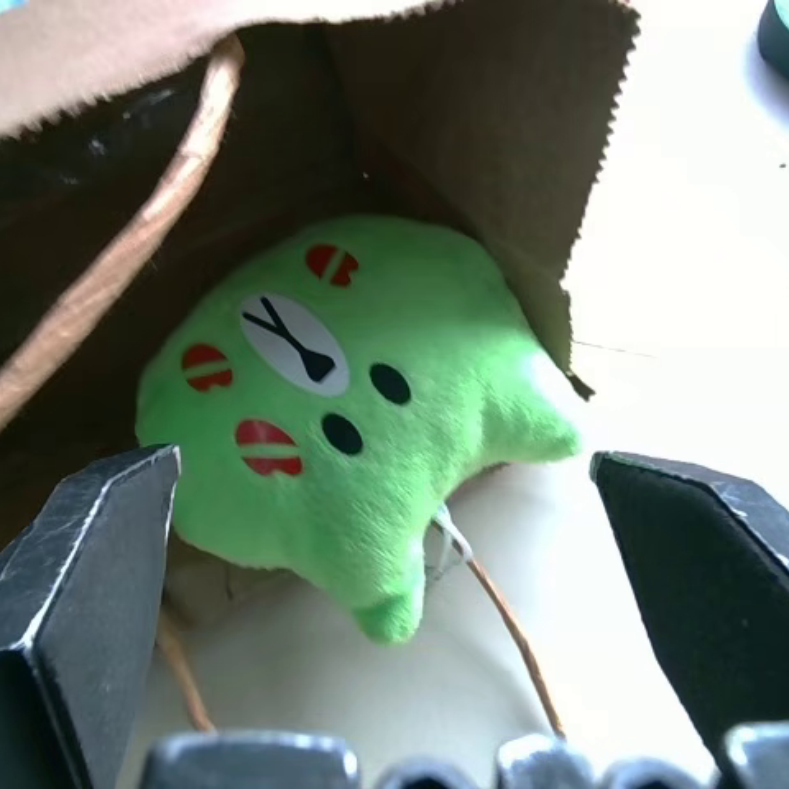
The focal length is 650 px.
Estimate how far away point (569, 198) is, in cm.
14.3
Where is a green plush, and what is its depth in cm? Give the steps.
Position in the image: (365, 369)
Edge pixels: (226, 558), (493, 261)
Size in pixels = sqrt((493 - 226)^2 + (558 - 261)^2) = 399 px
Physical size: about 9.9 cm
Depth = focal length * physical size / size in pixels = 650 * 9.9 / 399 = 16.1 cm
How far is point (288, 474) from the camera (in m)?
0.141
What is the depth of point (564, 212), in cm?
14.7
